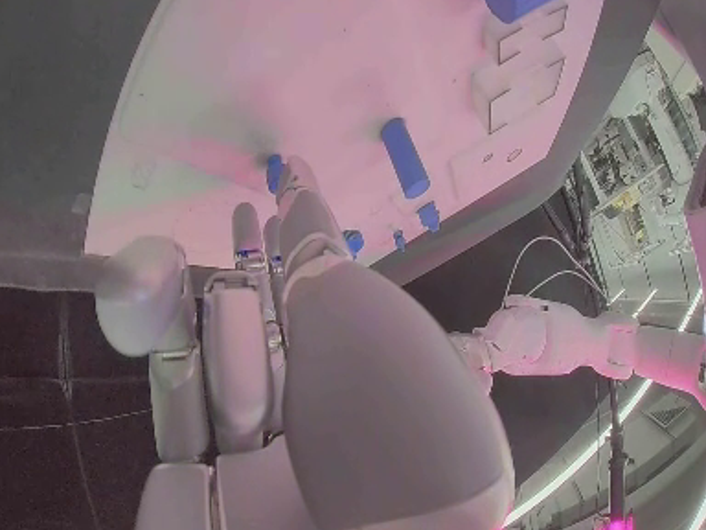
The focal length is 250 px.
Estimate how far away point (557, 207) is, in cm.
61.8
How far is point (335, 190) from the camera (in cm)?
19.9
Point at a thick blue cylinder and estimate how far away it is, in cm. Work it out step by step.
Location: (407, 162)
Edges: (388, 123), (419, 193)
Apparent size = sqrt((419 - 388)^2 + (193 - 123)^2) = 77 px
Actual size: about 4.1 cm
Distance = focal length * actual size / apparent size = 250 * 4.1 / 77 = 13.3 cm
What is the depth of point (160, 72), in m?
0.069
